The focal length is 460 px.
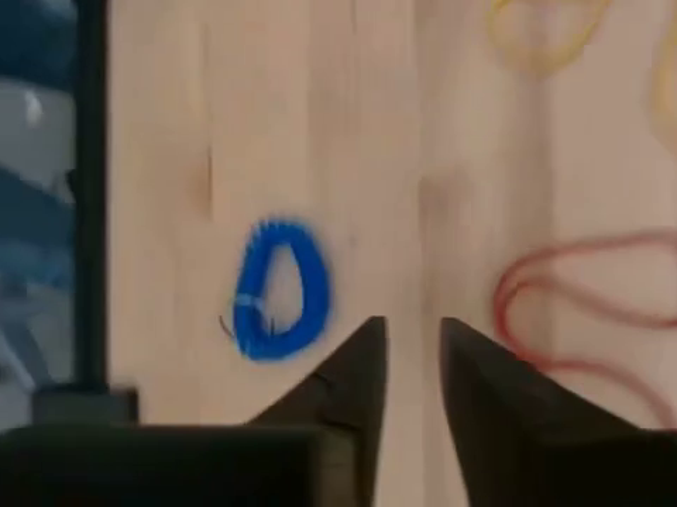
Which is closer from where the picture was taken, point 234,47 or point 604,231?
point 604,231

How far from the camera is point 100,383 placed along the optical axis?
22.5 cm

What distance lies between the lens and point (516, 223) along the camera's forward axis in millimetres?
167

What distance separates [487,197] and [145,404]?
178 mm

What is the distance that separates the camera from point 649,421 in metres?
0.150

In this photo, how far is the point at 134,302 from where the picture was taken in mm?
221

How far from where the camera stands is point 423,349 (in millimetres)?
176

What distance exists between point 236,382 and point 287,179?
91 mm

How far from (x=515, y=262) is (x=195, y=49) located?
0.559 ft

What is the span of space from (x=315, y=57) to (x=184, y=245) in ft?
0.333

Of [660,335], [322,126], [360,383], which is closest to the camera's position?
[360,383]

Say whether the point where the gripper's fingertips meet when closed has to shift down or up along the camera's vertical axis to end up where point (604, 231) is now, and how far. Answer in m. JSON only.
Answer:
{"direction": "up", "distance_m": 0.027}

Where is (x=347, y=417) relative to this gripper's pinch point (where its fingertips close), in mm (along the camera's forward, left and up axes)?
(-46, 19, -3)

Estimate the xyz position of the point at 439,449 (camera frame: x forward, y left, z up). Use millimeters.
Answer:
(173, -39, -76)

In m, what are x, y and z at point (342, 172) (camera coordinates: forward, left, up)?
(0.190, -0.002, 0.033)

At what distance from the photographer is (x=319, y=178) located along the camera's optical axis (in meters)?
0.193

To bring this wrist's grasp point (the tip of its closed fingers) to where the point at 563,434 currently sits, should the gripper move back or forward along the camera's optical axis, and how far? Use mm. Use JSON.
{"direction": "back", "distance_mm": 53}

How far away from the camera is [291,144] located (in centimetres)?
19.8

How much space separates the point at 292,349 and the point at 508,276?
0.292 feet

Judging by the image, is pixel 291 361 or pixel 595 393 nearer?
pixel 595 393

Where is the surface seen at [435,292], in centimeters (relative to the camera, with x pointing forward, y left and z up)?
(17.6, -3.8, -1.5)

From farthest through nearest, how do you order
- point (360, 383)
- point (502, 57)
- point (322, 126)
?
point (322, 126)
point (502, 57)
point (360, 383)

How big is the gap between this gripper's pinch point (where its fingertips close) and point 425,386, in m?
0.077

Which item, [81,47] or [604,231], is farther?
[81,47]

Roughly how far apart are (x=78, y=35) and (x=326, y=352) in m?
0.198

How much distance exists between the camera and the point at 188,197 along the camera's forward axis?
21.3 cm

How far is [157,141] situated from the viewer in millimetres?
220
